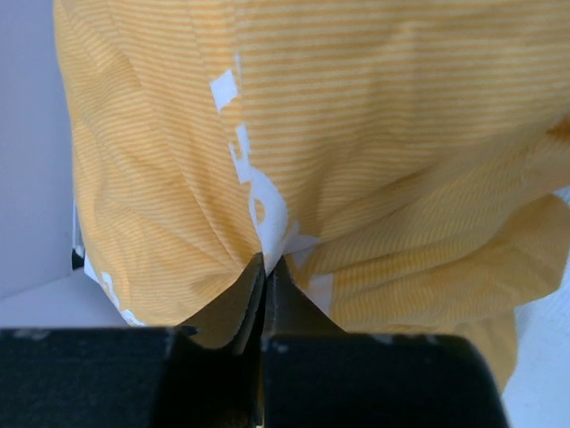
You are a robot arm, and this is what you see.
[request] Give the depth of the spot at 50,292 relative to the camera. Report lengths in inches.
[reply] 21.5 in
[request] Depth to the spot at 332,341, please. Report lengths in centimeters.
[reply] 3.3 cm
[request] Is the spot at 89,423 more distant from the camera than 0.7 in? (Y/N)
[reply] Y
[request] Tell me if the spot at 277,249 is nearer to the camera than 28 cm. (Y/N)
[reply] Y
